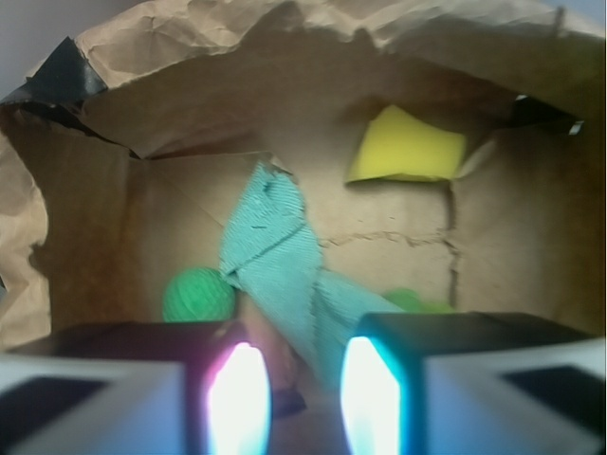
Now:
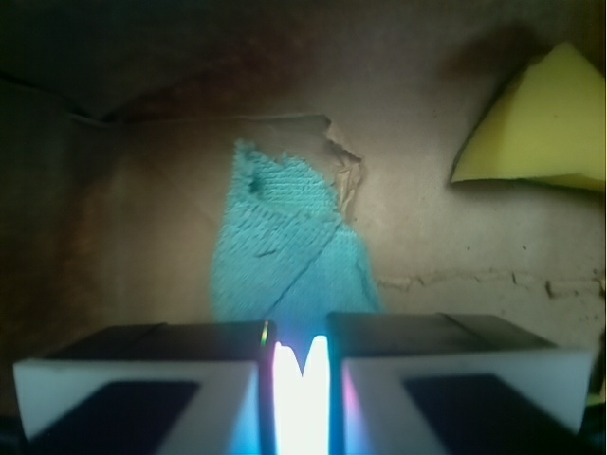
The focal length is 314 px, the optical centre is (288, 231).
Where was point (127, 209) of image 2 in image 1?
[156, 211]
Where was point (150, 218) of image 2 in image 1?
[171, 216]
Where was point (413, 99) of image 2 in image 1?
[321, 138]
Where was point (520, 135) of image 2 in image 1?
[369, 156]
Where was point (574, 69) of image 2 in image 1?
[396, 119]
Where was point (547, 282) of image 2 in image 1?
[408, 237]
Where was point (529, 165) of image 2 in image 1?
[375, 171]
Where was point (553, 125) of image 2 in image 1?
[386, 150]
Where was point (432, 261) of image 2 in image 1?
[340, 229]
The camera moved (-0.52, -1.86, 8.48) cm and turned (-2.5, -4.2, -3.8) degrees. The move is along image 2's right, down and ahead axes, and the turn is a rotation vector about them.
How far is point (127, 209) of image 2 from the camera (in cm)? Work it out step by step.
In image 1: (156, 211)
Lens distortion: small
Corrected for the turn = (156, 211) rotated by (2.5, 4.2, 3.8) degrees = (184, 190)
Disparity in x = 184 − 127 = 57 px
Pixels from centre = 184 − 288 = -104 px
Depth = (focal length × move right − pixels from centre × move ahead) ÷ disparity = (314 × (-0.52) − (-104) × 8.48) ÷ 57 = (-163.28 − (-881.92)) ÷ 57 = 718.64 ÷ 57 = 12.6 cm
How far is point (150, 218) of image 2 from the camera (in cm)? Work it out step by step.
In image 1: (171, 216)
Lens distortion: small
Corrected for the turn = (171, 216) rotated by (2.5, 4.2, 3.8) degrees = (198, 196)
Disparity in x = 198 − 150 = 48 px
Pixels from centre = 198 − 288 = -90 px
Depth = (focal length × move right − pixels from centre × move ahead) ÷ disparity = (314 × (-0.52) − (-90) × 8.48) ÷ 48 = (-163.28 − (-763.2)) ÷ 48 = 599.92 ÷ 48 = 12.5 cm
